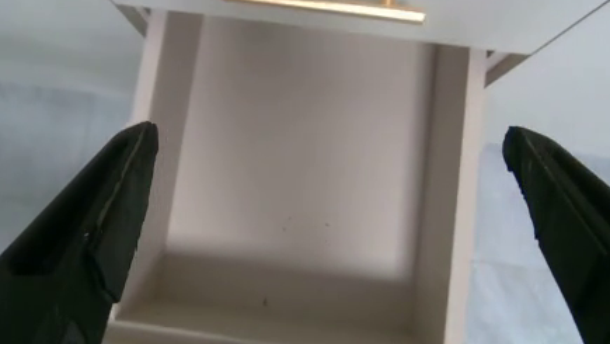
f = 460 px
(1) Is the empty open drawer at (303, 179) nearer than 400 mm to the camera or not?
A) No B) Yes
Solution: A
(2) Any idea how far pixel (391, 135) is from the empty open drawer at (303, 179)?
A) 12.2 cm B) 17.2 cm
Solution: A
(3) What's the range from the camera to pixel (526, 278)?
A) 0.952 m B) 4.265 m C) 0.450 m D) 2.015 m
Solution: A
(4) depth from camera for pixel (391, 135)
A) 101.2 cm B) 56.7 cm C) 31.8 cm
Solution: B
